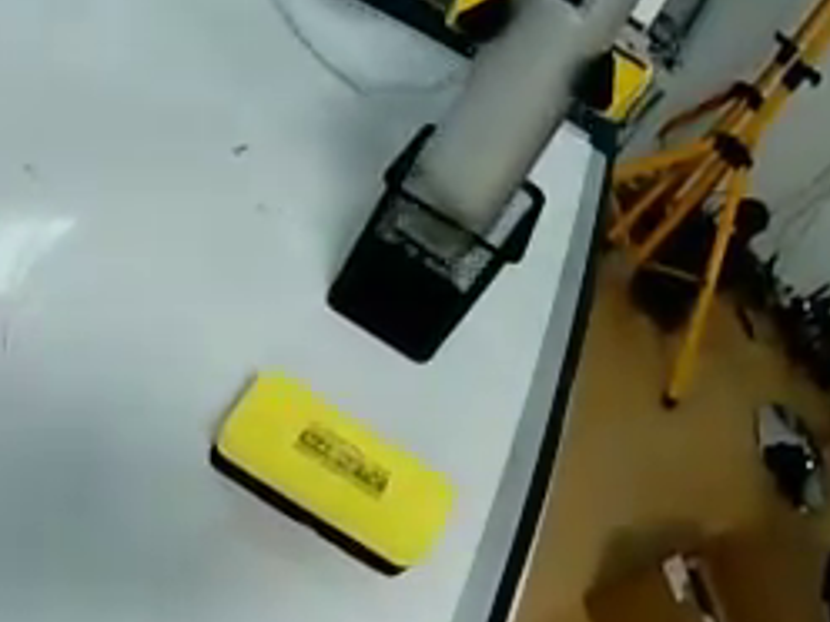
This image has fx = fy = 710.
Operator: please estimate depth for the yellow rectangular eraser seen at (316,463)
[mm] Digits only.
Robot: 318
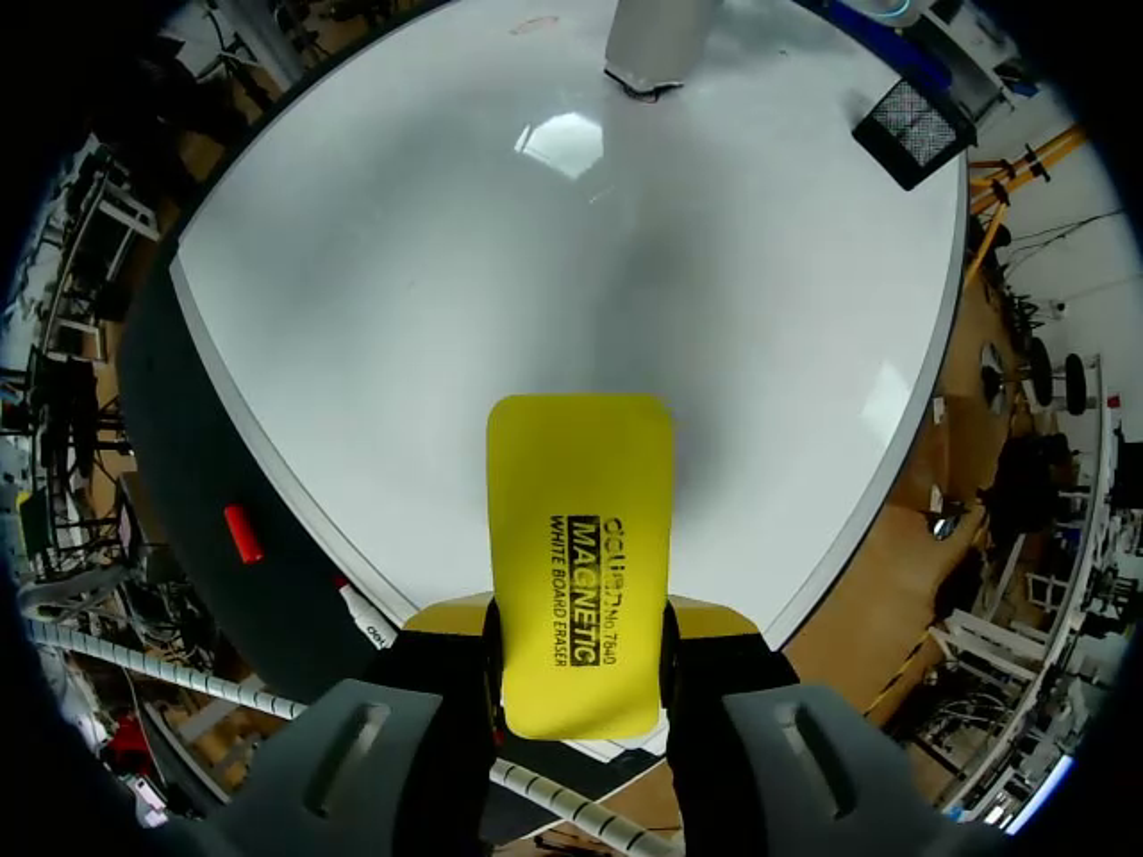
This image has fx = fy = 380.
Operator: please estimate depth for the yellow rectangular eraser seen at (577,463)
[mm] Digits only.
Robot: 91
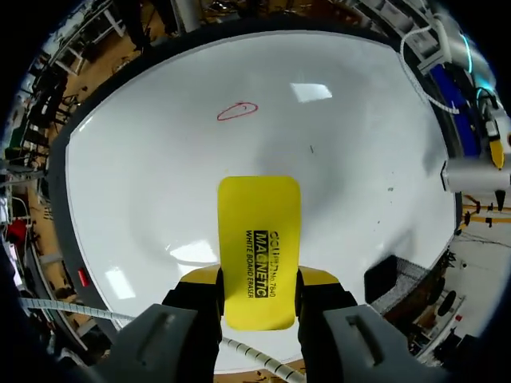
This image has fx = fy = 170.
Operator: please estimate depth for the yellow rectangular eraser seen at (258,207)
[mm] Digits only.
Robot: 91
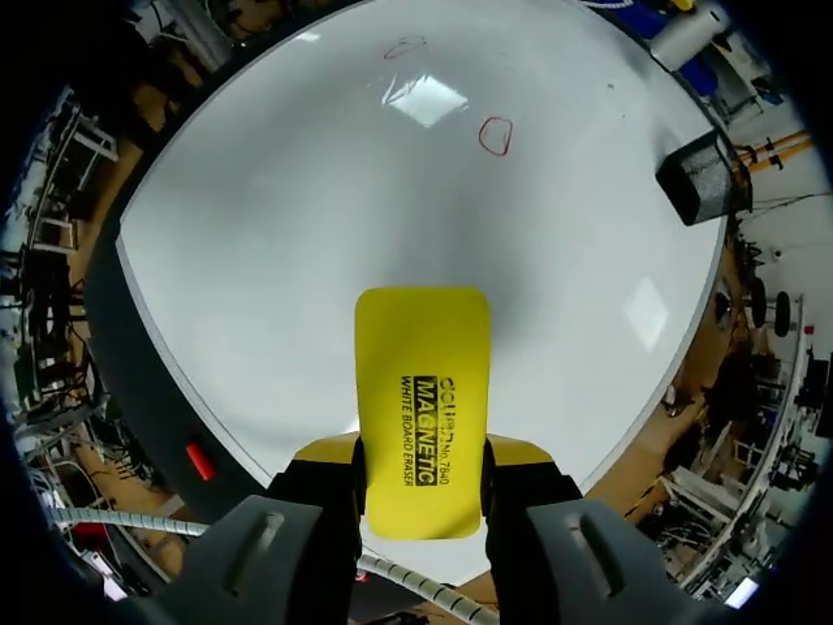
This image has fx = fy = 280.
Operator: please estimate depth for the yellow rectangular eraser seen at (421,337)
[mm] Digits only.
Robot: 90
